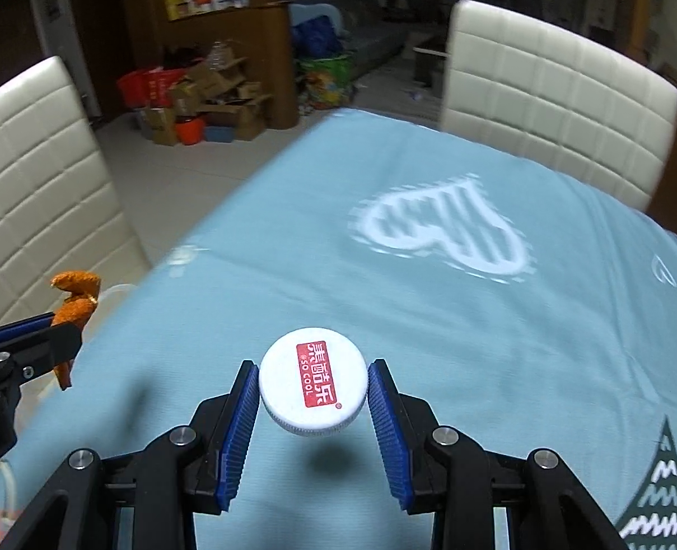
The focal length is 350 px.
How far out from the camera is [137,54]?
190.1cm

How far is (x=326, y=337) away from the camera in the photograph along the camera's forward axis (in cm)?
12.4

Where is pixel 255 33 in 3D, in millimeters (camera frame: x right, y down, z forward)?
(-468, -1463, 1666)

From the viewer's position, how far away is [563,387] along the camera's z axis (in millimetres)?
197

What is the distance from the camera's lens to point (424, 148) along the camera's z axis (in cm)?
40.3

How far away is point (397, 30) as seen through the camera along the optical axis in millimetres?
3553

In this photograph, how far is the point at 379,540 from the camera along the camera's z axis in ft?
0.464

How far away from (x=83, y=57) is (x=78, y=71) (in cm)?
21.7

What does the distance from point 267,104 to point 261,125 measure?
14.8 cm

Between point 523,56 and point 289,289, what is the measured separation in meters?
0.483

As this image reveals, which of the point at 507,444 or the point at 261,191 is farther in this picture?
the point at 261,191

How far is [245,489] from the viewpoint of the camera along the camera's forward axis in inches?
6.24

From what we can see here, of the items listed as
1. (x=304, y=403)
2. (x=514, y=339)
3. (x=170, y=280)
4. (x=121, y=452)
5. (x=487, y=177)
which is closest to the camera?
(x=304, y=403)

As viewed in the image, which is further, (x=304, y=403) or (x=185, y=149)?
(x=185, y=149)

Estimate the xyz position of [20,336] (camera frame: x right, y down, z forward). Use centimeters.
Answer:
(-13.1, 2.4, 9.6)

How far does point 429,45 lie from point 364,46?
61.7 cm

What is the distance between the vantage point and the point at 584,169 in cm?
43.8

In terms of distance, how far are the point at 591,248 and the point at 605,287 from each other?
0.052 metres

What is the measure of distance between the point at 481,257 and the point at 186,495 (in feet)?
0.908

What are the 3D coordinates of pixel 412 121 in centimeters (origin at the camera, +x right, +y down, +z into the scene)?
(54.4, -109.8, 226.1)

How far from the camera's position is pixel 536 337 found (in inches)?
8.84

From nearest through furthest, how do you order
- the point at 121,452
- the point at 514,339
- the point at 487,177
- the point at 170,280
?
the point at 121,452
the point at 514,339
the point at 170,280
the point at 487,177

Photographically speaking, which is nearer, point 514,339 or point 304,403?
point 304,403
